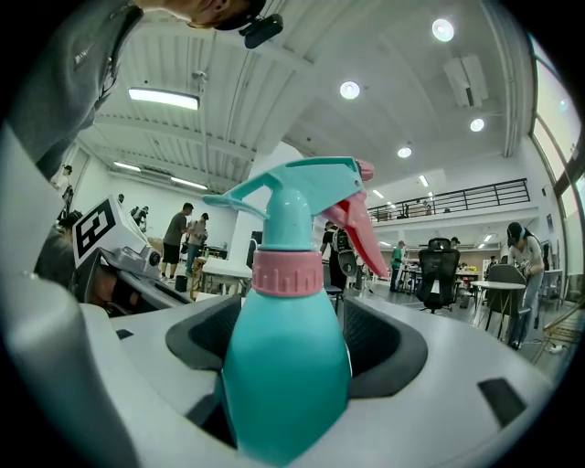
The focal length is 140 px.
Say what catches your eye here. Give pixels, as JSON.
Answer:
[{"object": "teal spray bottle", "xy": [285, 366]}]

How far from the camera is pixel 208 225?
4130mm

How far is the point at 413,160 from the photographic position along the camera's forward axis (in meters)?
3.91

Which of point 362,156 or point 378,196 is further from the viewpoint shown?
point 378,196

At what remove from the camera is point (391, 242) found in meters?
5.11

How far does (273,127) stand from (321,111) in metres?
3.37

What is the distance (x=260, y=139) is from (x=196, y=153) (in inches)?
69.39

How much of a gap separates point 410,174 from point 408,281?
13.442ft

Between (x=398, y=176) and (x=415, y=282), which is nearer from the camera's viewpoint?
(x=415, y=282)

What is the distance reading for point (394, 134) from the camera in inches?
141.18

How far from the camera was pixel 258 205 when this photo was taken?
2199mm

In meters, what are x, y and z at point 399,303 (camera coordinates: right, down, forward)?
(2.206, 1.480, 2.263)

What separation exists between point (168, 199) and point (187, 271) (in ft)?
8.84

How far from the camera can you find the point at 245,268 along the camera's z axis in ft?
4.73

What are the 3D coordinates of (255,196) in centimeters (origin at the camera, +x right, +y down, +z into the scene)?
(-62.2, -58.4, 216.9)

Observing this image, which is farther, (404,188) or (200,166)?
(404,188)

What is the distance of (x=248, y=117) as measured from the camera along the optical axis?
1.66 m

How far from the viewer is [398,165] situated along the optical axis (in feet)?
14.84
